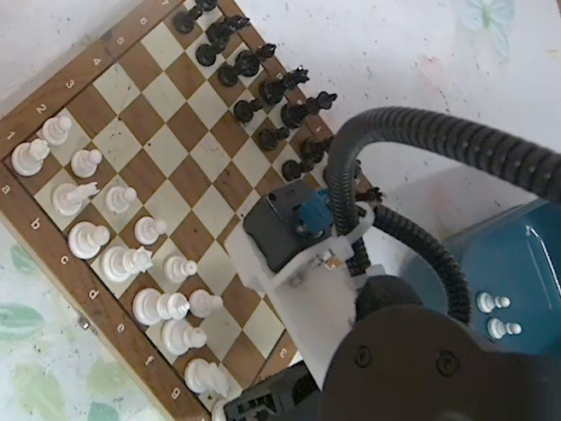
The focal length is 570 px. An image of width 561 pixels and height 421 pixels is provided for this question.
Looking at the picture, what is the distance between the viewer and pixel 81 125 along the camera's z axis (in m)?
0.338

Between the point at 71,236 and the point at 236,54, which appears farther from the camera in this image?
the point at 236,54

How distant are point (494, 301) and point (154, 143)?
36.3 cm

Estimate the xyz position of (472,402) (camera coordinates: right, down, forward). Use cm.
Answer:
(4.4, 4.2, 16.1)

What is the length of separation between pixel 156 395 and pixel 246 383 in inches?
2.56

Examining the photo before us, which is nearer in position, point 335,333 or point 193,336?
point 335,333

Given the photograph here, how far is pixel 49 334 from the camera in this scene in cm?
32.5

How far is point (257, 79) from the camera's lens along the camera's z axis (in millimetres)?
440

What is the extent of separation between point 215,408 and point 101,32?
0.242 meters

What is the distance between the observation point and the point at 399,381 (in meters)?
0.176

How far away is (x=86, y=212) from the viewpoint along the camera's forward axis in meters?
0.333

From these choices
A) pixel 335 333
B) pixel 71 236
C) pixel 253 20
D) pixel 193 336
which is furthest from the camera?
pixel 253 20

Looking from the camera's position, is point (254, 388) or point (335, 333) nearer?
point (335, 333)

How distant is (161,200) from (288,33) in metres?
0.201

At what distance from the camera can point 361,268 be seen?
0.267 meters

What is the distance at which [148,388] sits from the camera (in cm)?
34.8

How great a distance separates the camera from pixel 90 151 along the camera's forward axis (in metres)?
0.333

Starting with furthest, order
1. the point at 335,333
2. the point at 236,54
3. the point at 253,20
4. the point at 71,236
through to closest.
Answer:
the point at 253,20 > the point at 236,54 > the point at 71,236 > the point at 335,333

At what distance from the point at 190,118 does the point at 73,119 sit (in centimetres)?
8.8

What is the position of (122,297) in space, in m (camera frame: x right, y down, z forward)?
(-0.096, 0.048, 0.341)

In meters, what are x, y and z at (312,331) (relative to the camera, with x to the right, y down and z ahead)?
(0.010, 0.048, 0.271)

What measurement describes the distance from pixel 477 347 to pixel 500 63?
1.944ft

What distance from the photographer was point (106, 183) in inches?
13.54
